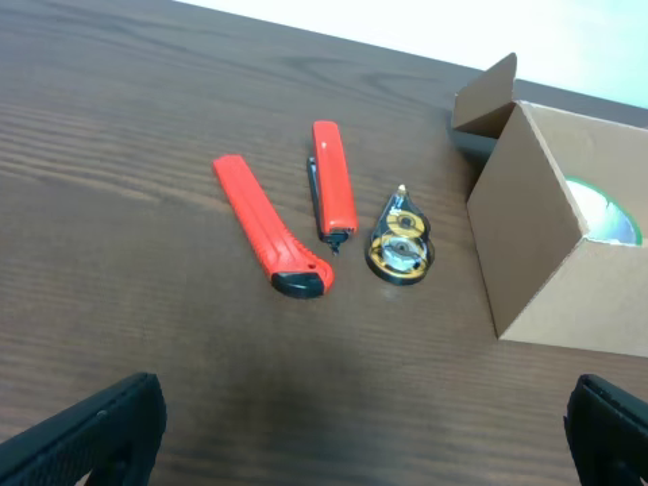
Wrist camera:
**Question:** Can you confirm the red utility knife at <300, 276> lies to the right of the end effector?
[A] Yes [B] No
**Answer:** [B]

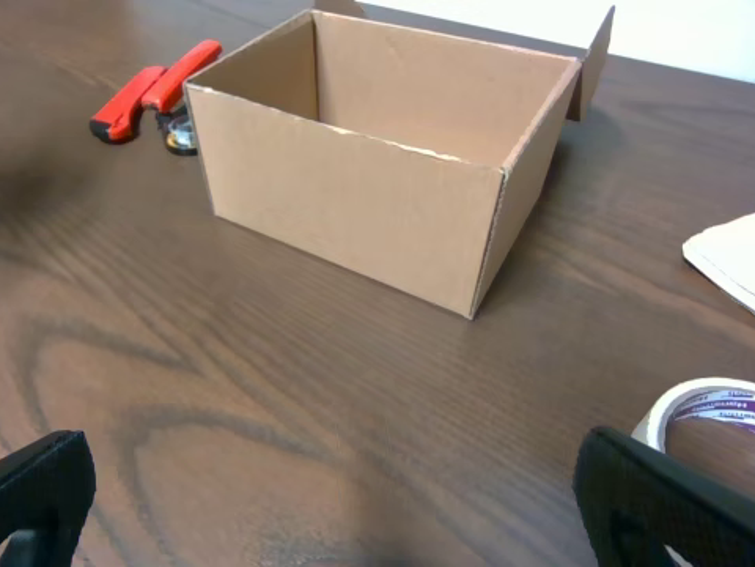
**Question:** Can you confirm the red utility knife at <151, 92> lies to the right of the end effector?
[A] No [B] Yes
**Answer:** [A]

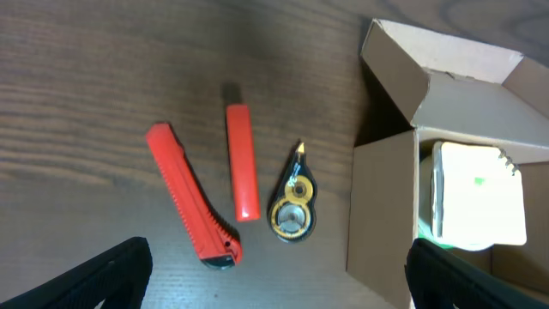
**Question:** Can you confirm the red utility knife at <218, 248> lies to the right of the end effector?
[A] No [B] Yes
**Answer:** [A]

